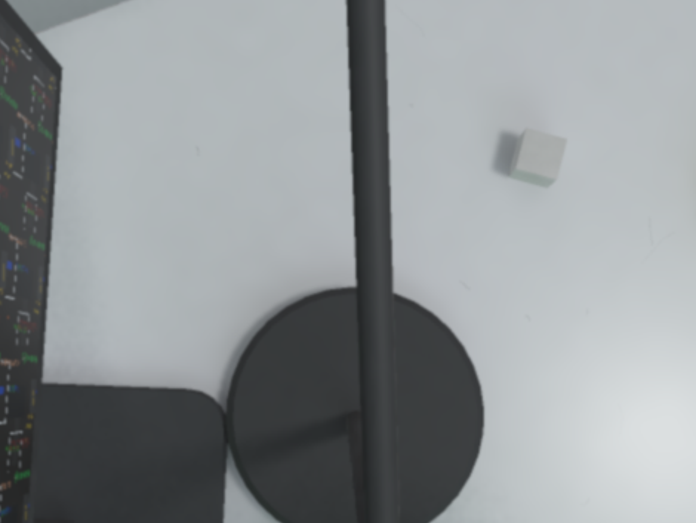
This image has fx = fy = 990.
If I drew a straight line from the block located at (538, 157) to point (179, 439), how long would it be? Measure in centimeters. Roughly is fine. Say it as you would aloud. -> twenty-eight centimetres
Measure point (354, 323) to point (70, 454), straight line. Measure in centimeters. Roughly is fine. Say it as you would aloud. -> nineteen centimetres
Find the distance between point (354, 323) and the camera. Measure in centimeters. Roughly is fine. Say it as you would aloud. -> sixty-one centimetres
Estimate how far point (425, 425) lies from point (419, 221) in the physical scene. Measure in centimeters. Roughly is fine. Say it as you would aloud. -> thirteen centimetres
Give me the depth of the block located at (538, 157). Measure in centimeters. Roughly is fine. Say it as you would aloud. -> sixty-one centimetres
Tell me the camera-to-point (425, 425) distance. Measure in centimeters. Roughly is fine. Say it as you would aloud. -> sixty centimetres
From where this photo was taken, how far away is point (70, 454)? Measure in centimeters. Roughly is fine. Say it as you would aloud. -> sixty centimetres
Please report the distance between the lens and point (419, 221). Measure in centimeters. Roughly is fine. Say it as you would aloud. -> sixty-three centimetres
